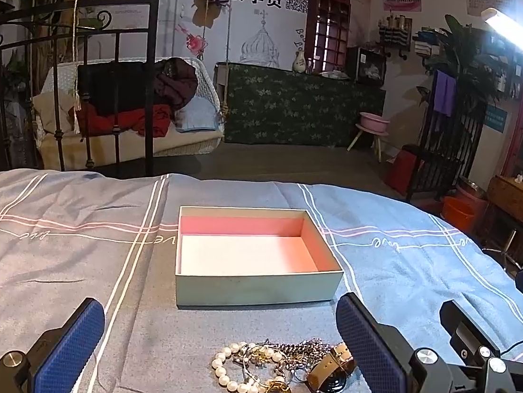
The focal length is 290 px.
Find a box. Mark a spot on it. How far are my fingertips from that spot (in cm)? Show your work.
Where the fingertips would meet: pixel (219, 290), depth ≈ 13.1 cm
Box: pixel (234, 255), depth ≈ 41.1 cm
Forward = object depth - fingertip depth = 41.1 - 13.1 = 28.0 cm
Right of the fingertips ≈ 2.1 cm
Down from the fingertips ≈ 2.4 cm
Straight-line distance = √(forward² + right² + down²) = √(28.0² + 2.1² + 2.4²) = 28.2 cm
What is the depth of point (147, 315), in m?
0.303
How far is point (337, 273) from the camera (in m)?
0.318
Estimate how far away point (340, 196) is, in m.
0.598
